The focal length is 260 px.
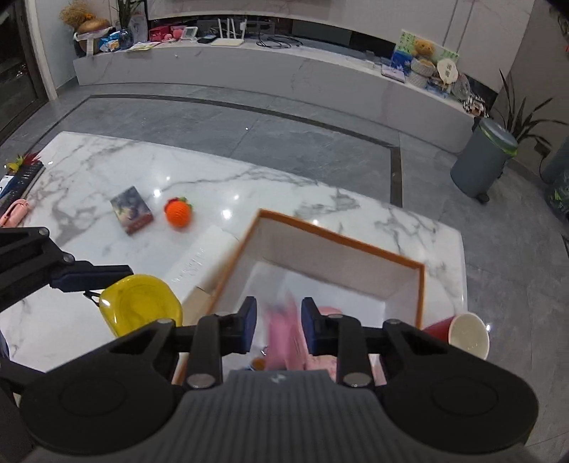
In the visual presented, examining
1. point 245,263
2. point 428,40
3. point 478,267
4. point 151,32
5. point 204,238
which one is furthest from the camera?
point 151,32

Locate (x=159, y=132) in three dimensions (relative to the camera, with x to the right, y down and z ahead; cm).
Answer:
(-62.0, -56.3, 120.9)

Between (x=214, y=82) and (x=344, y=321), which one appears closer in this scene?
(x=344, y=321)

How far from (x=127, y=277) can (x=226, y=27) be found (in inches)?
71.87

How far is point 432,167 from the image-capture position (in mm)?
1227

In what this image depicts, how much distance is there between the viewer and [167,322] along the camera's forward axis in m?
0.088

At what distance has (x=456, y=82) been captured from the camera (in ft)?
3.663

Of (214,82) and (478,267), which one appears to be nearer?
(478,267)

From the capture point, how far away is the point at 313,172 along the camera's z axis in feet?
3.601

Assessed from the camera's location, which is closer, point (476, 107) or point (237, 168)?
point (237, 168)

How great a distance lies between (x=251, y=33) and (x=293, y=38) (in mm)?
275

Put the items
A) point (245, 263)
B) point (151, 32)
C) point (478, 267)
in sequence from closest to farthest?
point (245, 263)
point (478, 267)
point (151, 32)

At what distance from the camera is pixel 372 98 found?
4.225 ft

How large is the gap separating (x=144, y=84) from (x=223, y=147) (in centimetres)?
112.4

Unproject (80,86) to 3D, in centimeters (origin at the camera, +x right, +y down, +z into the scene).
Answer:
(-189.2, -146.7, 167.8)

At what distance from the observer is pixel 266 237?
350 mm

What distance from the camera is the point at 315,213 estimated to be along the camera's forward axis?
1.513 ft

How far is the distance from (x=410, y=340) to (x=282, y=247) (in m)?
0.280

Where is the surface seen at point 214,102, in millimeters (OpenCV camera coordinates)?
(-382, -821, 1397)

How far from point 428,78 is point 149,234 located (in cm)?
158.5

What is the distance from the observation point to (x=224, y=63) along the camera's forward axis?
1.359 m

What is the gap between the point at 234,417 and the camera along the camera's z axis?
0.043 meters

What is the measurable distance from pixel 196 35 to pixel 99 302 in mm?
1989
